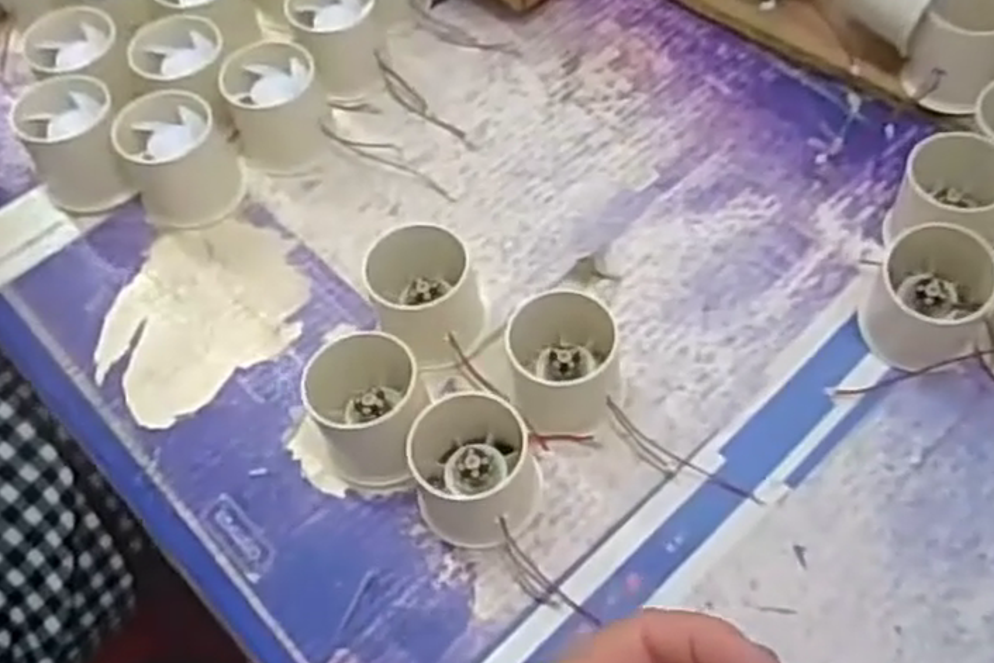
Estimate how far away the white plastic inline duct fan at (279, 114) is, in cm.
54.7
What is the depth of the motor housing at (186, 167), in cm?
52.5
